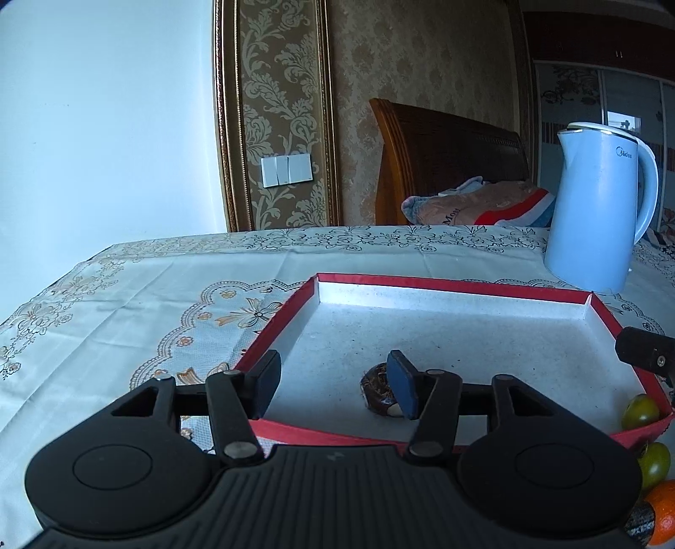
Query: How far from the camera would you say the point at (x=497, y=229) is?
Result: 58.9 centimetres
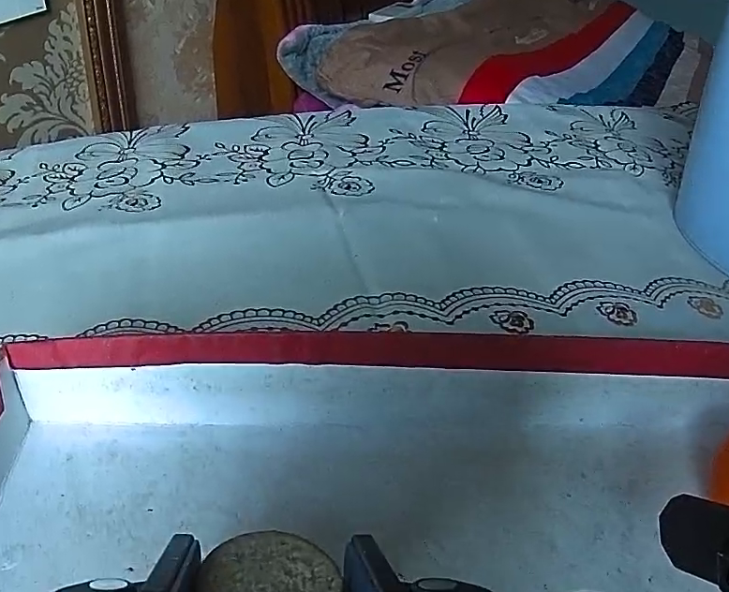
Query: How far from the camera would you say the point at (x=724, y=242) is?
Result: 35.0 centimetres
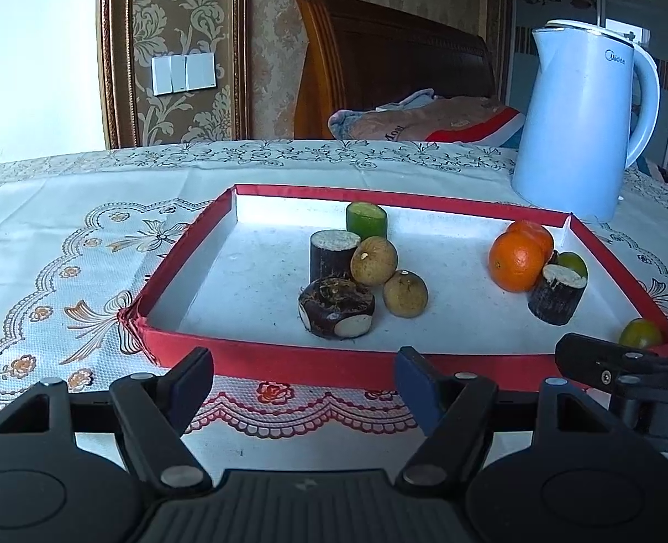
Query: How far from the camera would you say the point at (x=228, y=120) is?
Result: 101.5 centimetres
